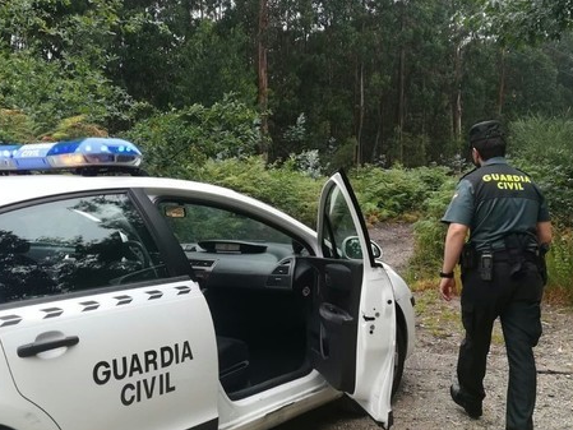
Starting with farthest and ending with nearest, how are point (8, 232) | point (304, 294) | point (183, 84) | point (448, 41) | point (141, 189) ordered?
point (448, 41), point (183, 84), point (304, 294), point (141, 189), point (8, 232)

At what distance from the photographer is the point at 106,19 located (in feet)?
38.6

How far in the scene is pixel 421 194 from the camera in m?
17.0

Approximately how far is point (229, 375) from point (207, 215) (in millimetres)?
1004

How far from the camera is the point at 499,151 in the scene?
152 inches

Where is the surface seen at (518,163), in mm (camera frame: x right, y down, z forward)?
(3984, -875, 11692)

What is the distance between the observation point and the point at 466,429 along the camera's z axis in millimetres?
4020

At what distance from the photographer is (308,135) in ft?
107

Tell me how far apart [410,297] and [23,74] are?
6715mm

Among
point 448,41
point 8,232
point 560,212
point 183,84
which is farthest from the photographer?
point 448,41

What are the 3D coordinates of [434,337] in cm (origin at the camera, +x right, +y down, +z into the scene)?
(132, 109, 615)

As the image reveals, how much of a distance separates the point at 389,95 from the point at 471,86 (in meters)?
5.99

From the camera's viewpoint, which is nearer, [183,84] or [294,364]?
[294,364]

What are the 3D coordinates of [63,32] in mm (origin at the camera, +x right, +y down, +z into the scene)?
(-3470, -2858, 11302)

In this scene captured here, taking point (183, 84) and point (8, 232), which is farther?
point (183, 84)

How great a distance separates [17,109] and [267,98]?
2248 centimetres

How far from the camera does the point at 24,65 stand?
9.41 metres

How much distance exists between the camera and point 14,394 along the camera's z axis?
239 cm

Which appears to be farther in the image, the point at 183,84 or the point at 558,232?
the point at 183,84

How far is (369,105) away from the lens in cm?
3848

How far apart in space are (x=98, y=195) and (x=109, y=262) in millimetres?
297

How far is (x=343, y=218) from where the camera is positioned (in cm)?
378

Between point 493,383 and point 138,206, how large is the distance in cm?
294
